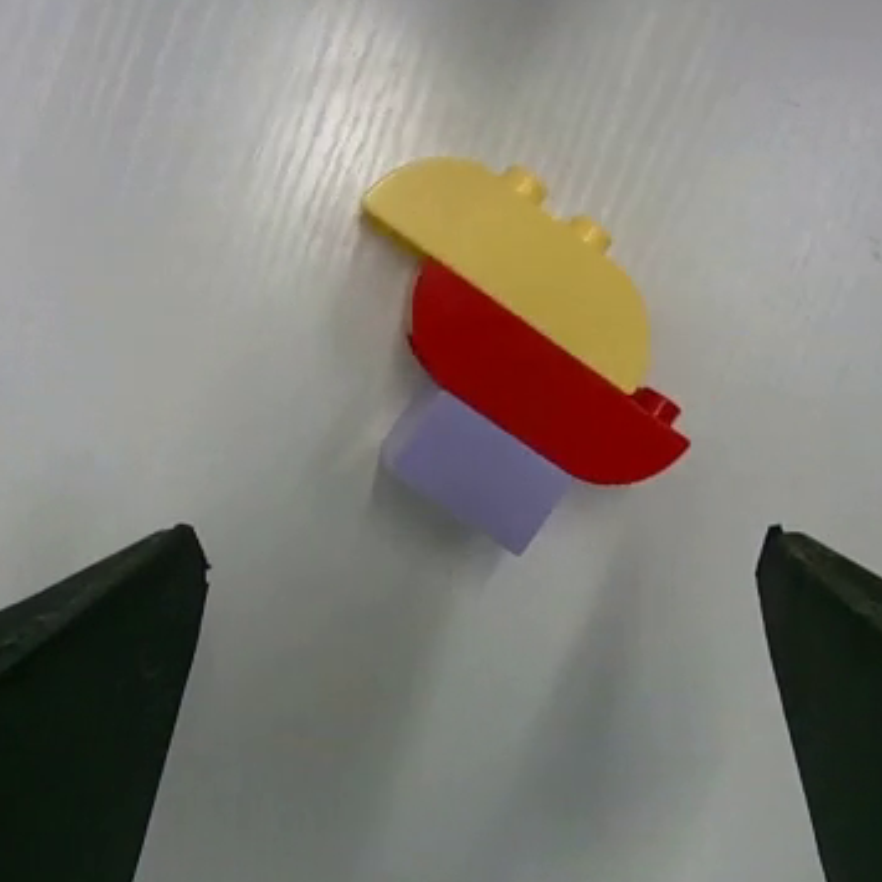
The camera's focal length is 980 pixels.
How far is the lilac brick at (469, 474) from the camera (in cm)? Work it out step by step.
Physical size ≈ 1.9 cm
Endpoints: (446, 508), (501, 428)
Size in pixels = √((501 − 446)² + (508 − 428)²) = 97 px
Distance from the camera = focal length × physical size / size in pixels = 980 × 1.9 / 97 = 19.2 cm
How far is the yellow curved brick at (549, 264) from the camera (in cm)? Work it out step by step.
Physical size ≈ 5.5 cm
Endpoints: (406, 167), (646, 330)
Size in pixels = √((646 − 406)² + (330 − 167)²) = 290 px
Distance from the camera = focal length × physical size / size in pixels = 980 × 5.5 / 290 = 18.6 cm
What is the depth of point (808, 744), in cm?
12.7
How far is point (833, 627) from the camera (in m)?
0.116
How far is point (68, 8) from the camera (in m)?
0.192
